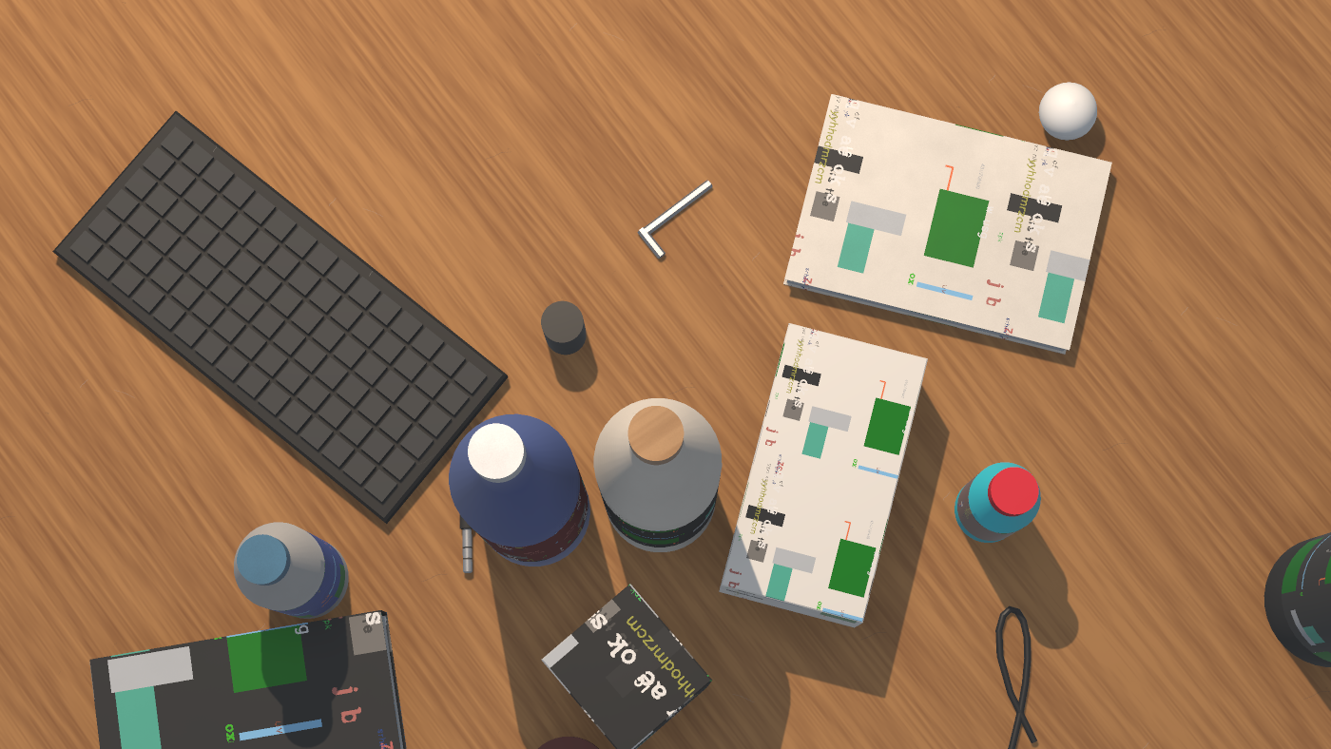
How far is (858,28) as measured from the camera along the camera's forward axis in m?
1.434

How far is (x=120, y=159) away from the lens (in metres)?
1.420

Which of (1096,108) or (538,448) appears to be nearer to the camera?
(538,448)

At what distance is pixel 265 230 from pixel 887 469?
0.459m

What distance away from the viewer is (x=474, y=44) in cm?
143.3

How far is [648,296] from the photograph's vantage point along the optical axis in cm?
140.1

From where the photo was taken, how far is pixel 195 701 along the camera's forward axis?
1326mm

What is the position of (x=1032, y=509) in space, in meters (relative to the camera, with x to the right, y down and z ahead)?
(0.233, 0.086, 1.283)

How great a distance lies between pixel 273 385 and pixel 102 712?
243 millimetres

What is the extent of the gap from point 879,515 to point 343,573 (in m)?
0.359

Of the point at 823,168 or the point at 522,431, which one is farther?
the point at 823,168

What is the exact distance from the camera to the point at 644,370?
1.392 meters

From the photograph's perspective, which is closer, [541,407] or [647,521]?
[647,521]

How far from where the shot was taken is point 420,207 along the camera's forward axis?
1413mm

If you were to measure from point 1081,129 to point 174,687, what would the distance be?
0.719 m

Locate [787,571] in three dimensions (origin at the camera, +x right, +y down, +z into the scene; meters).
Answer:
(0.079, 0.127, 1.302)

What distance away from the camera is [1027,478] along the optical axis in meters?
1.264
